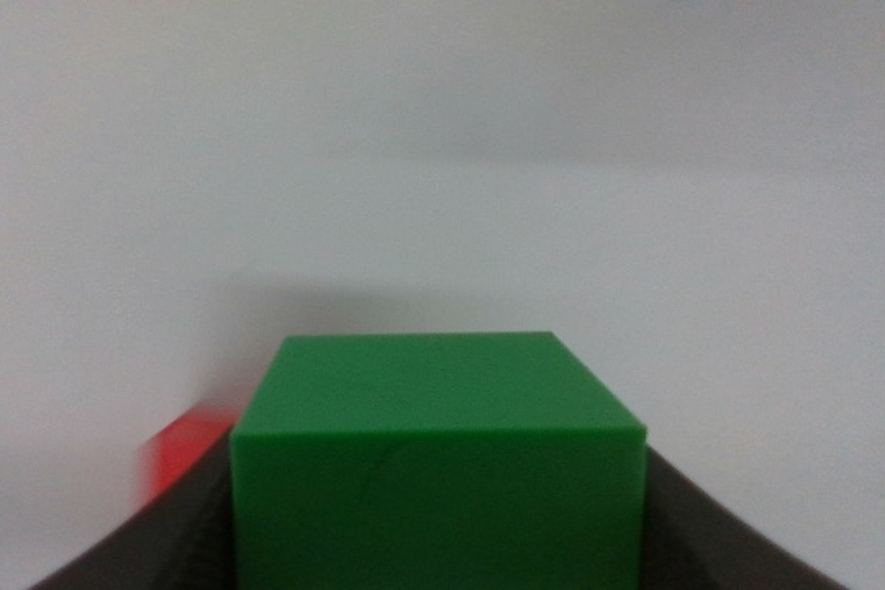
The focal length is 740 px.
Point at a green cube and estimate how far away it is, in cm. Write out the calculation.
Location: (440, 449)
Opposite edges: (233, 461), (644, 461)
Size in the image = 644 - 233 = 411 px
Real size ~ 5.5 cm
Distance from the camera = focal length * real size / size in the image = 740 * 5.5 / 411 = 9.9 cm
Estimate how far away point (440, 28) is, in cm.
24.6
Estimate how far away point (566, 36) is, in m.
0.248
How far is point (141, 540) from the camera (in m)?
0.082
